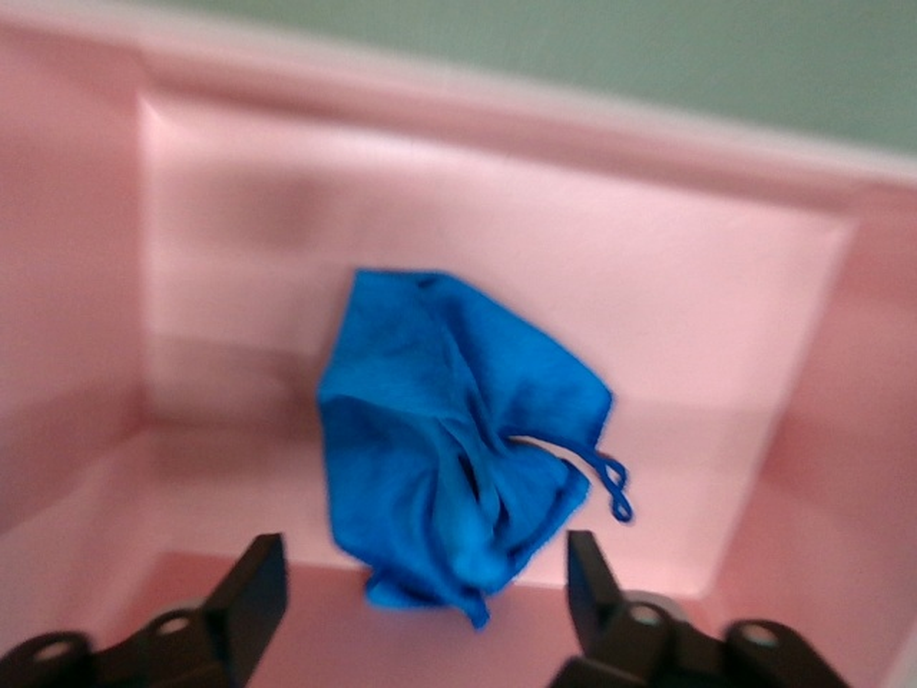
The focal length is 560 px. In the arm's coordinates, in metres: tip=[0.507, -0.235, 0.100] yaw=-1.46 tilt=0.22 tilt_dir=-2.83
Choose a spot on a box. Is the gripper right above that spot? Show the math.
Box: at (202, 175)
Going straight down, the gripper lands at: (425, 448)
Gap right in the picture ≈ -0.083 m
Gap up in the picture ≈ 0.104 m
Picture right, in the arm's axes = (cos(yaw), sin(yaw)) = (cos(-1.46), sin(-1.46)) = (0.111, -0.994)
Picture up, in the arm's axes = (-sin(yaw), cos(yaw)) = (0.994, 0.111)
Move = gap right * picture right + gap up * picture up = -0.083 * (0.111, -0.994) + 0.104 * (0.994, 0.111) = (0.094, 0.094) m
New position = tip + move = (0.507, -0.235) + (0.094, 0.094) = (0.601, -0.141) m
Length of the move = sqrt(0.094^2 + 0.094^2) = 0.133 m
Lined up (within 0.02 m)? 0.133 >= 0.02, so no
